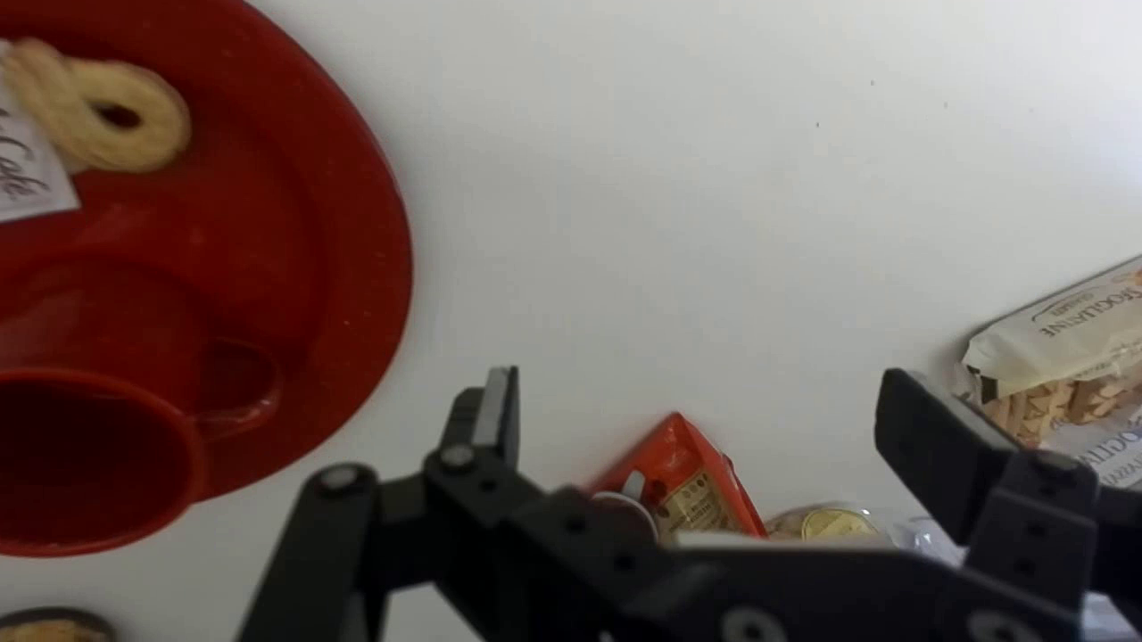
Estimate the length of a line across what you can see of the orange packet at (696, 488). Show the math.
Actual span: about 6.2 cm
Opposite edges: (659, 527), (727, 457)
Span in the image = sqrt((727 - 659)^2 + (527 - 457)^2) = 98 px
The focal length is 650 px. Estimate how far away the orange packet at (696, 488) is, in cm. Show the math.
Distance = focal length * actual span / span in the image = 650 * 6.2 / 98 = 41.1 cm
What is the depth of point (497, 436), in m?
0.13
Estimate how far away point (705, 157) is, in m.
0.34
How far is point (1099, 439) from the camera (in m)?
0.52
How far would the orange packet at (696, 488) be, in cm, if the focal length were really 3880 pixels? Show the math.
Distance = focal length * actual span / span in the image = 3880 * 6.2 / 98 = 245.5 cm
